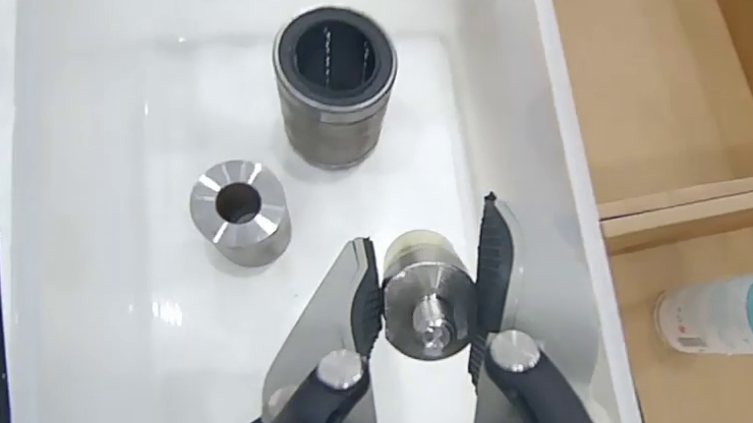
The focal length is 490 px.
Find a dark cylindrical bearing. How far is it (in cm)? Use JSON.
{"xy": [333, 58], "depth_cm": 22.0}
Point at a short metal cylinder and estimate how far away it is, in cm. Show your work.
Position in the image: (238, 199)
Opposite edges: (211, 244), (277, 178)
Span in the image = √((277 - 211)² + (244 - 178)²) = 93 px
Actual span ≈ 3.8 cm
Distance from the camera = focal length × actual span / span in the image = 490 × 3.8 / 93 = 20.0 cm
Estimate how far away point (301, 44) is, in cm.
20.5
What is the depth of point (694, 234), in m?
0.282
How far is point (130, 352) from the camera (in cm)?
22.0
